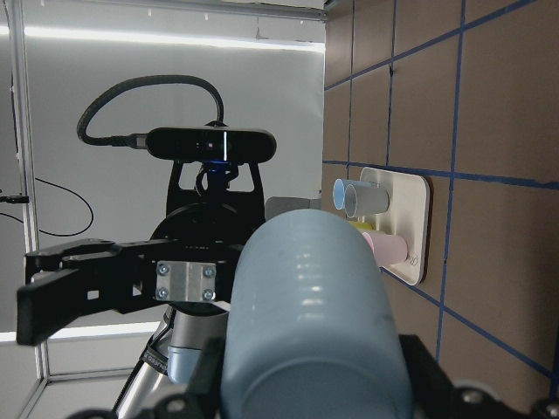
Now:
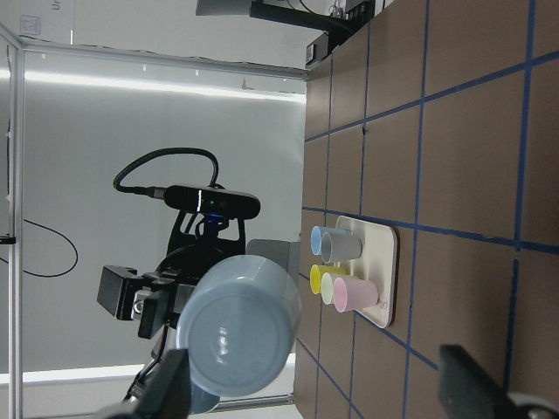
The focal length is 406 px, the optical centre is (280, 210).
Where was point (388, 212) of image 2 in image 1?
[419, 160]
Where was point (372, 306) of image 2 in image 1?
[401, 263]
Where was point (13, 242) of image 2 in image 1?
[26, 201]
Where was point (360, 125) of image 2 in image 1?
[387, 65]
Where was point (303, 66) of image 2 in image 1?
[321, 6]
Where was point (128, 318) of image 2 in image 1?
moved
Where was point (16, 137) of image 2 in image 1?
[20, 92]
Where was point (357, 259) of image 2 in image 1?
[384, 213]
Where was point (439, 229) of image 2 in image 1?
[481, 176]
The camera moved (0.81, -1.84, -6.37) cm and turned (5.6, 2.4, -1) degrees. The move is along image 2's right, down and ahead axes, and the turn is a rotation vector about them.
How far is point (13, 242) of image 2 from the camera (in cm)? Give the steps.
Match in image 1: (26, 201)
Lens distortion: small
Corrected for the turn = (26, 201) rotated by (-5.6, -2.4, 1) degrees = (1, 236)
Parallax in x = 1 - 13 = -12 px
Pixels from centre = 1 - 280 = -279 px
Depth = (focal length · move right - pixels from centre · move ahead) / parallax = (406 · 0.81 - (-279) · (-6.37)) / (-12) = (328.86 - 1777.23) / (-12) = -1448.37 / (-12) = 120.7 cm
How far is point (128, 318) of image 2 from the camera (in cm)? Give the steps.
Match in image 1: it moved, so can't triangulate
Depth ≈ 36.1 cm
